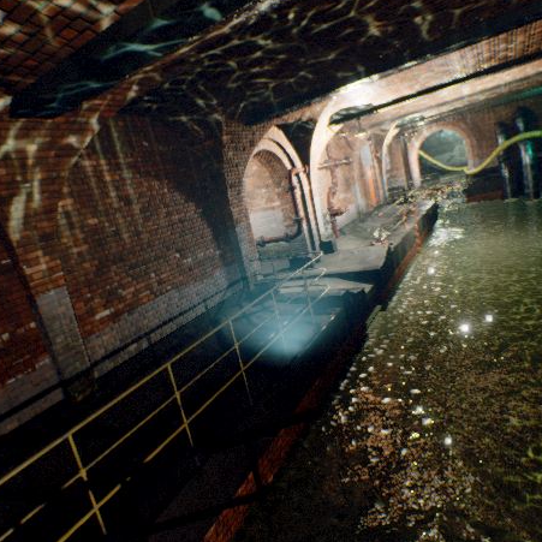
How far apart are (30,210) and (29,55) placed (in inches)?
84.1

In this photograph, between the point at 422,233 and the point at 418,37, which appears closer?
the point at 418,37

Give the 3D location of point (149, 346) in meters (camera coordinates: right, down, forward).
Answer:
(-2.20, 1.36, 6.67)

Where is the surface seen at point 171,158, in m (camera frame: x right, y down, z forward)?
(-2.07, -2.30, 7.70)

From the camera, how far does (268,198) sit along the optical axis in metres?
14.0

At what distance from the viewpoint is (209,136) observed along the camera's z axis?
25.7ft

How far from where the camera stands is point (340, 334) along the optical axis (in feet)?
27.8

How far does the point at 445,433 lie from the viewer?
11.4 m

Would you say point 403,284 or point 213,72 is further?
point 403,284

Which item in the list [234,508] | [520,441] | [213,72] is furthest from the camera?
[520,441]

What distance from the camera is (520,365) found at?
1469cm

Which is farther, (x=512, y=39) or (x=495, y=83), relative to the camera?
(x=495, y=83)

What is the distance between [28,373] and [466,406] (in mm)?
12377

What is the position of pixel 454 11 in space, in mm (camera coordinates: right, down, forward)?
(2491, -3575, 5626)

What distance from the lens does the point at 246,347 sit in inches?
284

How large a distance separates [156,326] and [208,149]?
3.90 meters

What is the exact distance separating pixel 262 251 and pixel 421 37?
9.52 meters

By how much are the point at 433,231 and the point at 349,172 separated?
6.35 m

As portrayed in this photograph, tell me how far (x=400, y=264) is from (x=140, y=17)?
12895mm

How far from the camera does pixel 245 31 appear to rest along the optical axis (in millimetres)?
4680

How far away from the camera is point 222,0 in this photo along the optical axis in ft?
9.48

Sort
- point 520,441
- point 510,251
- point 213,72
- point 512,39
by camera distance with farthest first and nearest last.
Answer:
point 510,251 > point 520,441 > point 512,39 > point 213,72

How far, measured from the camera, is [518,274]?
24.0m
